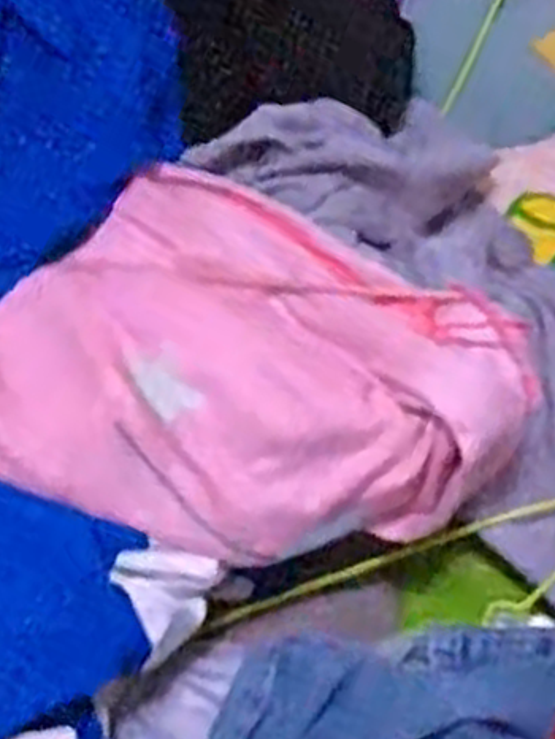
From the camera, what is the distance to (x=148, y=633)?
618mm

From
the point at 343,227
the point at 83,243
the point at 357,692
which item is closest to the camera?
the point at 357,692

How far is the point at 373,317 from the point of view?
0.650 m

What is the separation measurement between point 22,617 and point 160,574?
0.072m

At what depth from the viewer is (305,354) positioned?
2.085 feet

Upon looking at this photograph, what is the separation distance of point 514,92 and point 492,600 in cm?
38.9

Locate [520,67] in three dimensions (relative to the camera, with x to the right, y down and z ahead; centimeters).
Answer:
(18.9, -23.5, 86.9)

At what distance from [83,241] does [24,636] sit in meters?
0.223

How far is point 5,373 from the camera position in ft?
2.100

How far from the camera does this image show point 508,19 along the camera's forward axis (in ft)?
2.867

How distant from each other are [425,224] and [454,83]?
149mm

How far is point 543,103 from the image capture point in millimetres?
865

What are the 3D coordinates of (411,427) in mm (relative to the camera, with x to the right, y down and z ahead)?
(72, 31, 618)

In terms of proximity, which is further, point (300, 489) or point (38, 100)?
point (38, 100)

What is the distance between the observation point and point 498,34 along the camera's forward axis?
87.3cm

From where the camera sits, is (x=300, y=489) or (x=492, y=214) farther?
(x=492, y=214)

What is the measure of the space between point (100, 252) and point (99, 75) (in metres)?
0.133

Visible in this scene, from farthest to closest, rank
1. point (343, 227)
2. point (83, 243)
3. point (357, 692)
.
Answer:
point (343, 227) → point (83, 243) → point (357, 692)

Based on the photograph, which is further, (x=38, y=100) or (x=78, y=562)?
(x=38, y=100)

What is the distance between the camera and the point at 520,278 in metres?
0.769

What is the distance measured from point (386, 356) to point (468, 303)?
0.059 metres

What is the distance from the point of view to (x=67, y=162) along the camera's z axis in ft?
2.334

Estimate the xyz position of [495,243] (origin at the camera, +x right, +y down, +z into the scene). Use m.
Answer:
(0.154, -0.089, 0.800)
